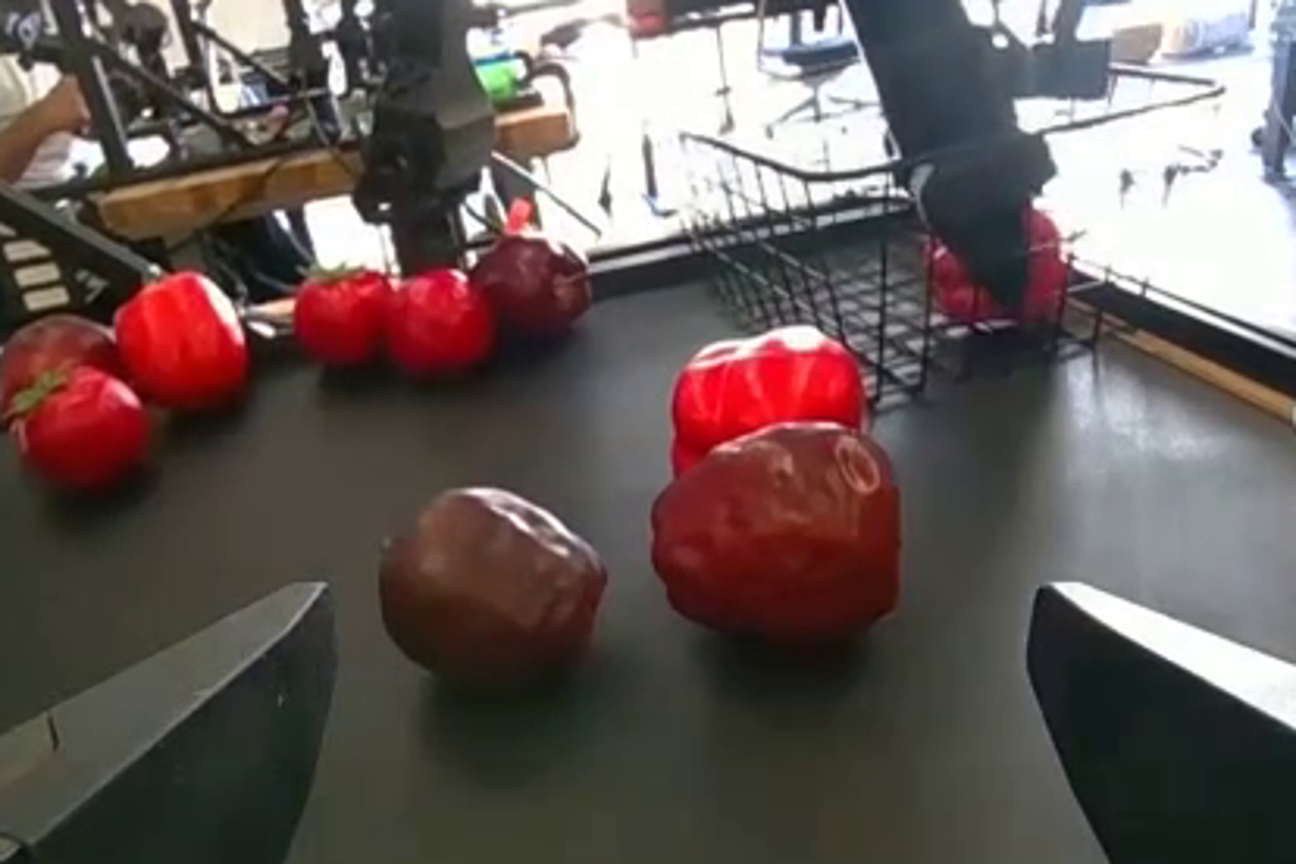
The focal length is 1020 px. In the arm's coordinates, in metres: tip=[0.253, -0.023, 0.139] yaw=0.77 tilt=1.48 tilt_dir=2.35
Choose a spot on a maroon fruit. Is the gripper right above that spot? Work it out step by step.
Maroon fruit: pixel (493, 586)
Spot straight below the gripper: below the picture
Gap right in the picture ≈ -0.072 m
Gap up in the picture ≈ 0.200 m
Picture right, in the arm's axes = (cos(yaw), sin(yaw)) = (cos(0.77), sin(0.77)) = (0.718, 0.696)
Picture up, in the arm's axes = (-sin(yaw), cos(yaw)) = (-0.696, 0.718)
Move = gap right * picture right + gap up * picture up = -0.072 * (0.718, 0.696) + 0.200 * (-0.696, 0.718) = (-0.191, 0.093) m
New position = tip + move = (0.253, -0.023) + (-0.191, 0.093) = (0.062, 0.070) m
Length of the move = sqrt((-0.191)^2 + 0.093^2) = 0.212 m
Lined up (within 0.02 m)? 0.212 >= 0.02, so no
